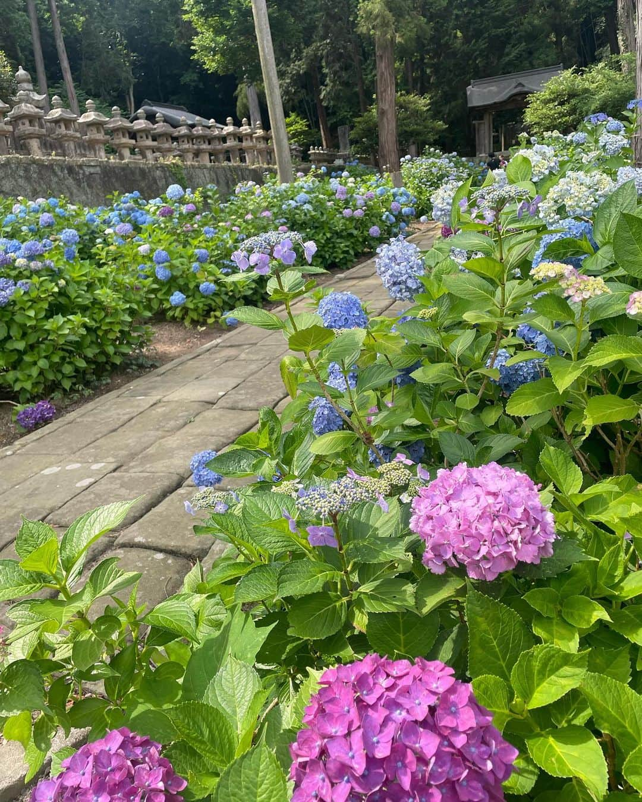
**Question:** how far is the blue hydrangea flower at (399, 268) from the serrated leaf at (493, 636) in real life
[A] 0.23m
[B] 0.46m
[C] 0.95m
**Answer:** C

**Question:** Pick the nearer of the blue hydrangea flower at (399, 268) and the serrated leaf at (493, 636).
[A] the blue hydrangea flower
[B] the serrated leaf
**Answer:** B

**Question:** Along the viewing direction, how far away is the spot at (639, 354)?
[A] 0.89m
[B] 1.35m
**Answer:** B

